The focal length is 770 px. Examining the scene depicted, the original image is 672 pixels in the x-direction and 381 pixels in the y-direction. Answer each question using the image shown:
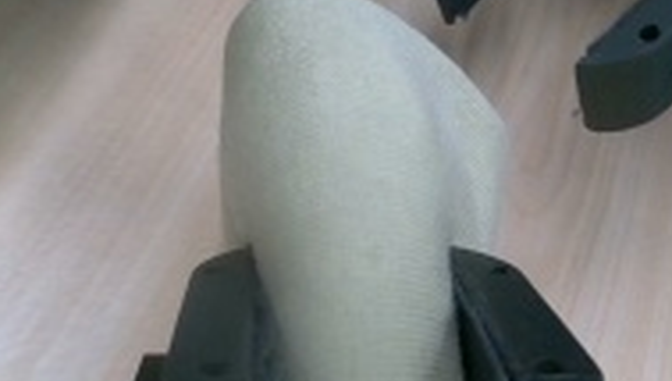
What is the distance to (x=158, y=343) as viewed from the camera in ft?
0.44

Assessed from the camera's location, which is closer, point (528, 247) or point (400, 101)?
point (400, 101)

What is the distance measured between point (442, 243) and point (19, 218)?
0.08 meters

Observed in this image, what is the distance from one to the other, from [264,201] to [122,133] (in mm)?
68

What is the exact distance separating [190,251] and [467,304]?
2.78 inches

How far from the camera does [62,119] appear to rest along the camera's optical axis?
150mm

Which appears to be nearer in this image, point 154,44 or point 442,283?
point 442,283

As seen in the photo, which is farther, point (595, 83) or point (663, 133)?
point (663, 133)

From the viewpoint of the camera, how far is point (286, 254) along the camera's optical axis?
9.3cm

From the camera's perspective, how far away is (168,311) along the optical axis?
0.451 ft

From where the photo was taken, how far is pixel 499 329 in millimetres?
82

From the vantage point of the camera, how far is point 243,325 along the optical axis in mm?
81

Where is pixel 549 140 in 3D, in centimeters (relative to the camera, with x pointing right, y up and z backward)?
(5.3, 1.2, -20.1)

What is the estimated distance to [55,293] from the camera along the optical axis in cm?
13.1

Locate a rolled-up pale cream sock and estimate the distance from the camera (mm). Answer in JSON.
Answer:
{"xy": [360, 226], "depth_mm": 91}

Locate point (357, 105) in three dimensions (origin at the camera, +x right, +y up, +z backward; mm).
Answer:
(2, 10, -97)

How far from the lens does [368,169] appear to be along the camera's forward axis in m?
0.10

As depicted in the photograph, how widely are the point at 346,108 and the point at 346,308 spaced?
2.5cm
